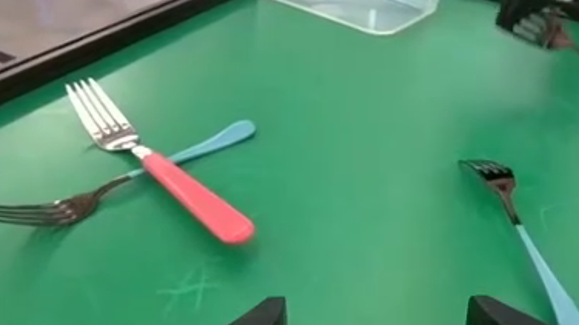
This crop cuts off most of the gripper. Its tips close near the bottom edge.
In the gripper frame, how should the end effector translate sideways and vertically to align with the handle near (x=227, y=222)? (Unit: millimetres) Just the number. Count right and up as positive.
-67, -30
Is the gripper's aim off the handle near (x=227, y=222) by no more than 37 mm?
No
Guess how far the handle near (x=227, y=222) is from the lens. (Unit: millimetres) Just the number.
267
